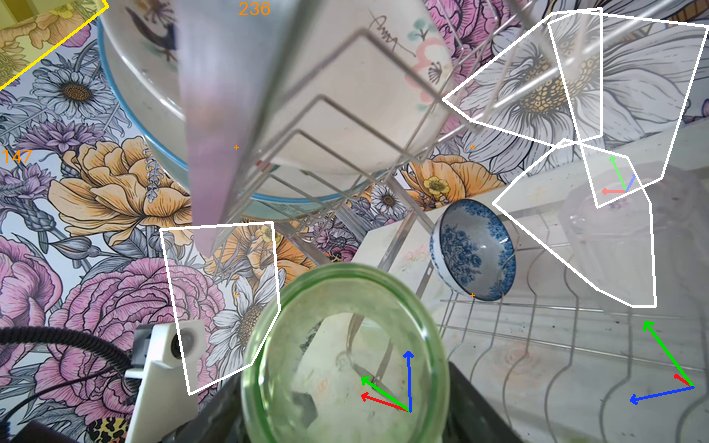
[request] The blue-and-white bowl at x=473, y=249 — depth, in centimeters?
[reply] The distance between the lens and the blue-and-white bowl at x=473, y=249 is 34.7 centimeters.
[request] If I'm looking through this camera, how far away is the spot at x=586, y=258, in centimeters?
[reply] The photo places the spot at x=586, y=258 at a depth of 18.2 centimeters.
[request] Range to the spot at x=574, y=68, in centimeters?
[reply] The camera sees the spot at x=574, y=68 at a depth of 34.2 centimeters.
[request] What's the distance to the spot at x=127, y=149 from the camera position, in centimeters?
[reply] The estimated depth of the spot at x=127, y=149 from the camera is 61.6 centimeters.
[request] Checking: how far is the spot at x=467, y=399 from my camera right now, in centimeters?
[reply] The camera sees the spot at x=467, y=399 at a depth of 7.1 centimeters.
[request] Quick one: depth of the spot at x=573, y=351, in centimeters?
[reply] The camera is separated from the spot at x=573, y=351 by 25.2 centimeters.
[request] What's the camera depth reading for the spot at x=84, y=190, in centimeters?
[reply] The z-distance from the camera to the spot at x=84, y=190 is 56.4 centimeters.
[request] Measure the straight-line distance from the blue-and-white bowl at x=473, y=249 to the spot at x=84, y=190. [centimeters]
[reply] A straight line from the blue-and-white bowl at x=473, y=249 to the spot at x=84, y=190 would be 81.2 centimeters long.
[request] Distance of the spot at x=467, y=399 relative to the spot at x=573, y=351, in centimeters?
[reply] The spot at x=573, y=351 and the spot at x=467, y=399 sit about 27.5 centimeters from each other.
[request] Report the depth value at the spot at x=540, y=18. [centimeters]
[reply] From the lens, the spot at x=540, y=18 is about 33.4 centimeters away.
